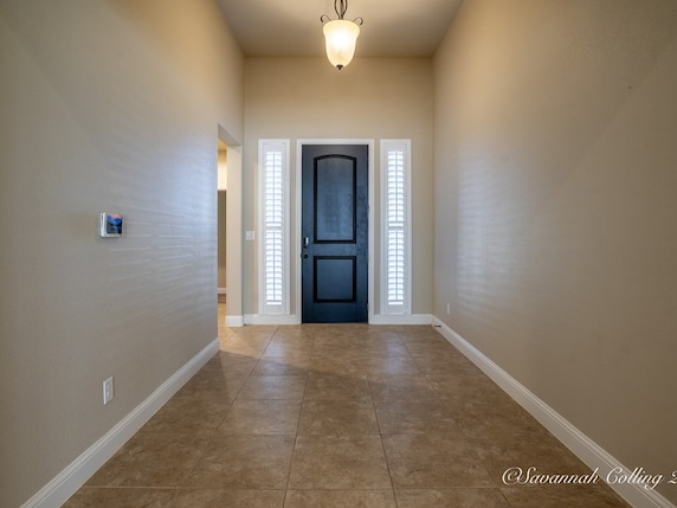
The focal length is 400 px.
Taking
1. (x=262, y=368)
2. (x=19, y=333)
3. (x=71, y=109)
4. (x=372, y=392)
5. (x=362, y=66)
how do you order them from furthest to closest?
1. (x=362, y=66)
2. (x=262, y=368)
3. (x=372, y=392)
4. (x=71, y=109)
5. (x=19, y=333)

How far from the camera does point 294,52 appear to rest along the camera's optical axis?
4.69m

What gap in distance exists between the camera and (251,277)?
4900 millimetres

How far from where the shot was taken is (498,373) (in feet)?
9.38

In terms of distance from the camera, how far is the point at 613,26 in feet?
5.49

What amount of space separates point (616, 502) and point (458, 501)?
629 millimetres

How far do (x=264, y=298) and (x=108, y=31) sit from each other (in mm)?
3314

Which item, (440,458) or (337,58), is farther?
(337,58)

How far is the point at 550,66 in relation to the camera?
2.17 metres

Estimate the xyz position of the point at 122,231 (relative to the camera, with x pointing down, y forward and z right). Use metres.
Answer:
(-0.12, 2.13, -1.11)

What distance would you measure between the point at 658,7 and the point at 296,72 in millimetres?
3998

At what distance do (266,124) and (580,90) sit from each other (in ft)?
12.0

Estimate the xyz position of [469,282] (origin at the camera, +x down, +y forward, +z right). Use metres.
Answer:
(0.25, 3.57, 1.17)

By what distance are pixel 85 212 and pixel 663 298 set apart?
2356 mm

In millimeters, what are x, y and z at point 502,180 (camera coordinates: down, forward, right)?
(-524, 2845, 1174)

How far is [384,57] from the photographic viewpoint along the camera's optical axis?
15.8 ft

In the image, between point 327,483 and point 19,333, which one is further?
point 327,483

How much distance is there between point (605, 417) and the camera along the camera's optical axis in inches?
67.8

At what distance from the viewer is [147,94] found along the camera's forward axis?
243 centimetres

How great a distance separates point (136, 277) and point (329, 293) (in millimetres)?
2861

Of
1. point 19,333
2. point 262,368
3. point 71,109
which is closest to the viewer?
point 19,333

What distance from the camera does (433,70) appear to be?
189 inches

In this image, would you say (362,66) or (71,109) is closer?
(71,109)
